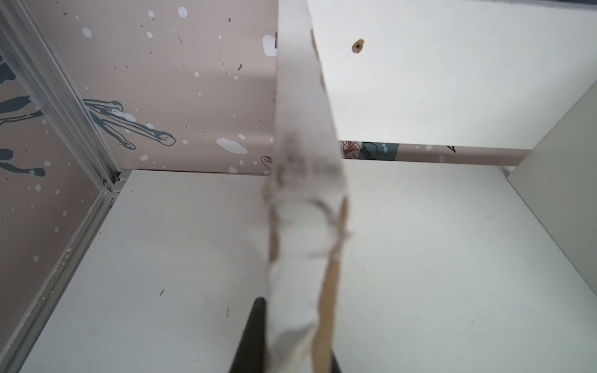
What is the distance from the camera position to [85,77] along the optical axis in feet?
1.224

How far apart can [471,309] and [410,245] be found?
1.53 inches

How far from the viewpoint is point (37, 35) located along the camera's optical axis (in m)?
0.318

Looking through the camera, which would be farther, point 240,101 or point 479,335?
point 240,101

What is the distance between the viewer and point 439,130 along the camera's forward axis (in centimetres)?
15.9

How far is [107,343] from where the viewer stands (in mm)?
310

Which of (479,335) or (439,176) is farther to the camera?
(439,176)

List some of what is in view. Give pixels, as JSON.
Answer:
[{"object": "chipped strip", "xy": [328, 299]}]

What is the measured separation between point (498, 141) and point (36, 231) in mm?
595

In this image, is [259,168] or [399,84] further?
[259,168]

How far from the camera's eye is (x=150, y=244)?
0.396 metres

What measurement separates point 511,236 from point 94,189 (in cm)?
64.5

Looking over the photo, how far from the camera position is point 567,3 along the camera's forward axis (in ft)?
0.389

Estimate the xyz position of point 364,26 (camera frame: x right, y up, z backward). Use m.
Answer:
(0.031, 0.072, -0.113)

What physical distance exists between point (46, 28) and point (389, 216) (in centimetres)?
50.9

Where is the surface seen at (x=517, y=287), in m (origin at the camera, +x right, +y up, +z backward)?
(0.119, -0.051, -0.140)

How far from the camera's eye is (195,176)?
495mm

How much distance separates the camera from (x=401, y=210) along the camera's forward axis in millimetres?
169
